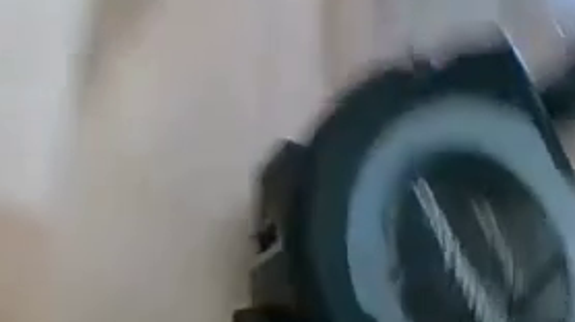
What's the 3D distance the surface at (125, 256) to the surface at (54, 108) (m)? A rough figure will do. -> 0.03 m
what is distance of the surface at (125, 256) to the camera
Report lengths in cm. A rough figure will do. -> 11 cm
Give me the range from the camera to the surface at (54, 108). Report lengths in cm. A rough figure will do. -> 11 cm
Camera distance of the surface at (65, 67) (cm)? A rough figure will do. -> 12 cm
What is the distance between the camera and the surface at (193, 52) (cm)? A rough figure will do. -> 13 cm
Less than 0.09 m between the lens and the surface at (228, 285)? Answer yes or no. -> No
